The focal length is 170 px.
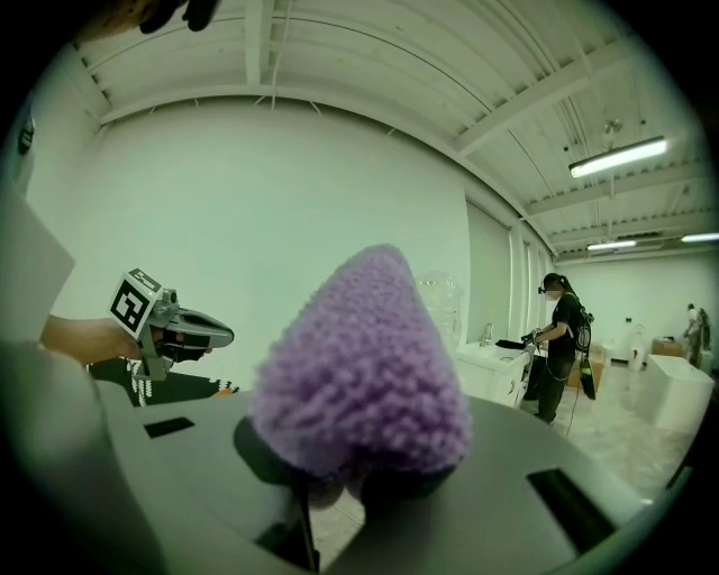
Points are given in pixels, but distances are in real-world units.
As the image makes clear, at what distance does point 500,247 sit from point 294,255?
2726mm

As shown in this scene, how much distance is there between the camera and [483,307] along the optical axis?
1.772 m

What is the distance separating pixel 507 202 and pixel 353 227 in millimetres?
2580

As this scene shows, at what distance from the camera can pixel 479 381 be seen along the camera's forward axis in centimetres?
102.3

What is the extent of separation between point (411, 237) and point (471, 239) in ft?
3.506

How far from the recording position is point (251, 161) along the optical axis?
0.839 meters

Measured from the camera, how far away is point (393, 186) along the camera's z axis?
119.6 cm

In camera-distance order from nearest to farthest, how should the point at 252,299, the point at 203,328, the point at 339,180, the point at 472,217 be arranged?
the point at 203,328 → the point at 252,299 → the point at 339,180 → the point at 472,217

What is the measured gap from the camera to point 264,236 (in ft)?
2.880

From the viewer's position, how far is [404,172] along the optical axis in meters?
1.246

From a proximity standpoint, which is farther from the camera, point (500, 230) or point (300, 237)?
point (500, 230)

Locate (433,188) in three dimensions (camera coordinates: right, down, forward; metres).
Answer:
(0.679, -0.913, 1.351)

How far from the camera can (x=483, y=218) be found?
190.3cm

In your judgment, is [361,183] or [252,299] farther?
[361,183]

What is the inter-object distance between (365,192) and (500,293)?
224.0cm

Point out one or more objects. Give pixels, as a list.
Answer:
- cloth [360,361]

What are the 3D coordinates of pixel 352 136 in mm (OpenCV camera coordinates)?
(-54, -1216, 1094)

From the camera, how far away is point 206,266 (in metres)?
0.752
